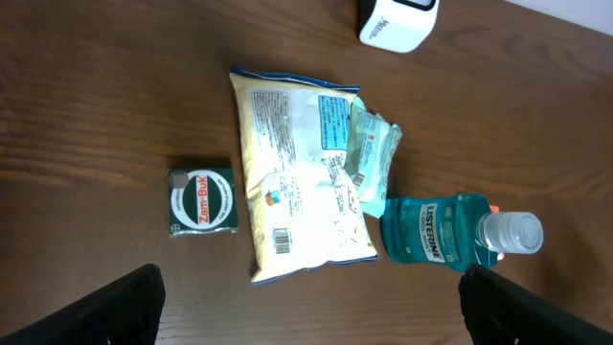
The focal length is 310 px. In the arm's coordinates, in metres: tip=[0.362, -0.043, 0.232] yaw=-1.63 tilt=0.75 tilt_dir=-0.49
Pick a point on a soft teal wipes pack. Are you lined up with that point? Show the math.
Soft teal wipes pack: at (375, 135)
Where the gripper would land if it went straight down: (221, 251)
Offset right in the image ≈ 0.160 m
Offset up in the image ≈ 0.132 m
Image right, in the arm's axes = (cos(yaw), sin(yaw)) = (cos(-1.63), sin(-1.63)) = (-0.059, -0.998)
Image up, in the arm's axes = (-sin(yaw), cos(yaw)) = (0.998, -0.059)
Move = offset right * image right + offset up * image up = 0.160 * (-0.059, -0.998) + 0.132 * (0.998, -0.059) = (0.122, -0.167) m
New position = tip + move = (0.362, -0.043) + (0.122, -0.167) = (0.484, -0.210) m
Distance to move = sqrt(0.122^2 + (-0.167)^2) = 0.207 m
Lined up (within 0.02 m)? 0.207 >= 0.02, so no
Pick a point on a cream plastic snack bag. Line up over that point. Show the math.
Cream plastic snack bag: at (303, 201)
Where the gripper would land if it went straight down: (221, 251)
Offset right in the image ≈ 0.070 m
Offset up in the image ≈ 0.050 m
Image right, in the arm's axes = (cos(yaw), sin(yaw)) = (cos(-1.63), sin(-1.63)) = (-0.059, -0.998)
Image up, in the arm's axes = (-sin(yaw), cos(yaw)) = (0.998, -0.059)
Move = offset right * image right + offset up * image up = 0.070 * (-0.059, -0.998) + 0.050 * (0.998, -0.059) = (0.046, -0.073) m
New position = tip + move = (0.362, -0.043) + (0.046, -0.073) = (0.408, -0.116) m
Distance to move = sqrt(0.046^2 + (-0.073)^2) = 0.086 m
Lined up before moving (within 0.02 m)? 0.086 >= 0.02, so no
